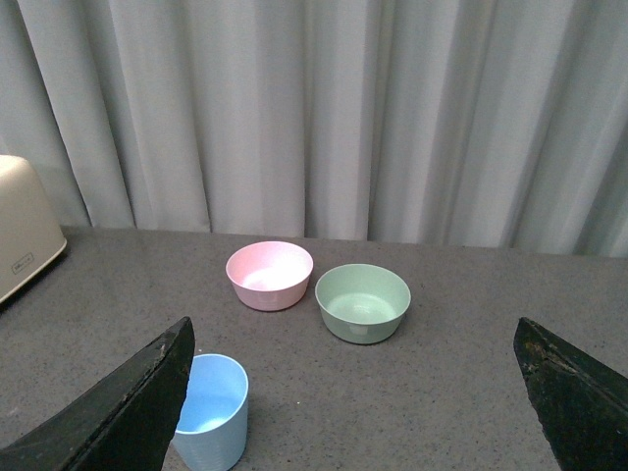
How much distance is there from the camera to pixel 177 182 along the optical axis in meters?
0.660

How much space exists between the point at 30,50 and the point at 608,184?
0.924 m

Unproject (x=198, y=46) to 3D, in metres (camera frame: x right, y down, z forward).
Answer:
(-0.171, -0.286, 0.572)

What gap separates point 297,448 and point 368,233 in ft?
1.429

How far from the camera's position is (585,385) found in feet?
0.249

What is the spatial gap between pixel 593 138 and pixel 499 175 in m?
0.138

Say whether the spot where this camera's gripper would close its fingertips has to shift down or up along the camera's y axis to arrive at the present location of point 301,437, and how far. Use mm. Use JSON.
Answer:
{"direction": "down", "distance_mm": 165}

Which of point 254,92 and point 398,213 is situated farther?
point 398,213

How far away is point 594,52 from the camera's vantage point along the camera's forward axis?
0.547m

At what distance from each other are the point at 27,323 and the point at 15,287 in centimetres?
6.9

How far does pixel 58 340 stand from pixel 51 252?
0.619 feet

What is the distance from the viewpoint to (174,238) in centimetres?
68.6

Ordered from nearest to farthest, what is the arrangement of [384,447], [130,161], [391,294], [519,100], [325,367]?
[384,447] → [325,367] → [391,294] → [519,100] → [130,161]

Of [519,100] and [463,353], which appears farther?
[519,100]

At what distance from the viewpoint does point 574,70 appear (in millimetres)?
565

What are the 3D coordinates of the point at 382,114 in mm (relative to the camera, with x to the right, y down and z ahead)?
(107, -200, 620)

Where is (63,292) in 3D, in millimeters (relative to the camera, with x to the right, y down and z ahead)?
(-361, 76, 557)

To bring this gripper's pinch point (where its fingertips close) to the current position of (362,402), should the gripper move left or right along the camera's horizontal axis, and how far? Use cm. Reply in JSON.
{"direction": "right", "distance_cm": 4.2}

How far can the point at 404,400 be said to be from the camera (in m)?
0.405

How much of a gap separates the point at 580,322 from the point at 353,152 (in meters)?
0.394

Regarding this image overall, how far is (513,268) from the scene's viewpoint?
2.039ft

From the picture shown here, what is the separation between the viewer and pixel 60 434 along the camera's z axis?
2.44 inches

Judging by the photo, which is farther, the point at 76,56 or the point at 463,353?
the point at 76,56

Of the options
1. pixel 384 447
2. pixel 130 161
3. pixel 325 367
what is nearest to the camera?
pixel 384 447

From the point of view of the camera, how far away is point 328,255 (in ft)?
2.117

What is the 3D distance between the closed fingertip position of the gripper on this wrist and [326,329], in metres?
0.405

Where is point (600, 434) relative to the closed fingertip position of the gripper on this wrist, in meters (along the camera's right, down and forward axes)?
(0.046, 0.014, -0.027)
